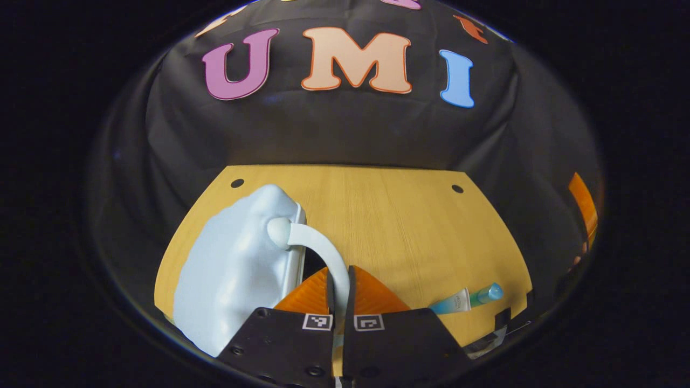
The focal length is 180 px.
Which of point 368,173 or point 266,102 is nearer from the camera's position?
point 266,102

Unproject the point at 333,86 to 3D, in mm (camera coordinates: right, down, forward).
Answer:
(-32, -373, 413)

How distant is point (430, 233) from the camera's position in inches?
16.41

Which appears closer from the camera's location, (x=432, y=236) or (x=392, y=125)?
(x=432, y=236)

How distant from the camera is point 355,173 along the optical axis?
2.013ft

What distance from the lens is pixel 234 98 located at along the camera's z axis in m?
0.39

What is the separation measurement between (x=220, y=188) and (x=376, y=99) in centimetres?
64.5

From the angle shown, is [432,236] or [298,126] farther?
[298,126]

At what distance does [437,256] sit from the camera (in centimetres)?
35.9

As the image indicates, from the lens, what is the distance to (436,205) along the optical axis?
0.50 m

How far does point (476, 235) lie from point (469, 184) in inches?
12.23

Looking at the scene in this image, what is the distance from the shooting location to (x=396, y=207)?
492 millimetres

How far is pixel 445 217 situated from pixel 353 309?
1.590ft

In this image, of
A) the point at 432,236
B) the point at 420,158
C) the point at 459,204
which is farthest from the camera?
the point at 420,158

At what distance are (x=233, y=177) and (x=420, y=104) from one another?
755 mm

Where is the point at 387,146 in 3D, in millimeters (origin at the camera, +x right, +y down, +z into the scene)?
(156, -209, 584)

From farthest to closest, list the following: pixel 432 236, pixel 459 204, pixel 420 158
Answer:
pixel 420 158
pixel 459 204
pixel 432 236

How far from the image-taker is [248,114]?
44.9 centimetres

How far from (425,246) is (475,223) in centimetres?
22.9

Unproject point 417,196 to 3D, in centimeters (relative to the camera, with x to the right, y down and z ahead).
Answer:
(23.9, -0.3, 53.0)

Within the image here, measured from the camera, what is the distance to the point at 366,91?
16.92 inches

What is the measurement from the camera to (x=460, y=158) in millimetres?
627

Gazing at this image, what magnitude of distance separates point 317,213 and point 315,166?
0.861ft
